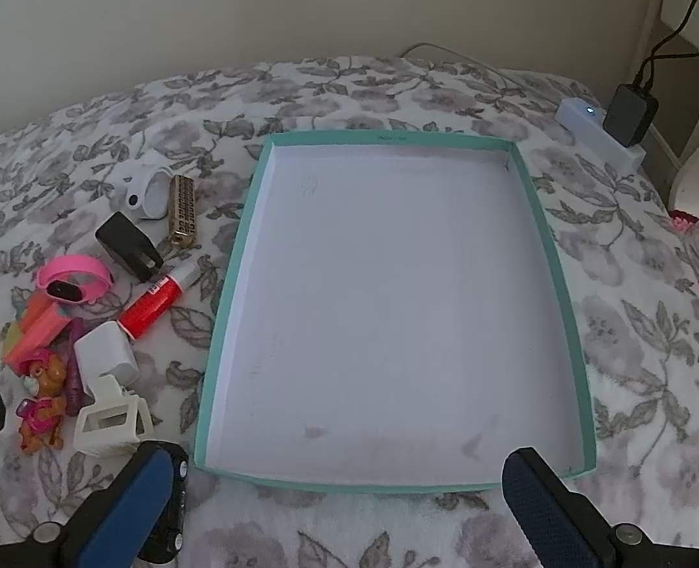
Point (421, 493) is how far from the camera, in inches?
approx. 8.1 inches
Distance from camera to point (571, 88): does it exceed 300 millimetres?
yes
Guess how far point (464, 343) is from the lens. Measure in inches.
approx. 10.1 inches
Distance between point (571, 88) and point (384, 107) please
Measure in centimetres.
approx. 30.7 centimetres
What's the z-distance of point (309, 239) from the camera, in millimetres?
approx. 310 millimetres
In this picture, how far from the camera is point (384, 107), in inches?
approx. 16.7 inches
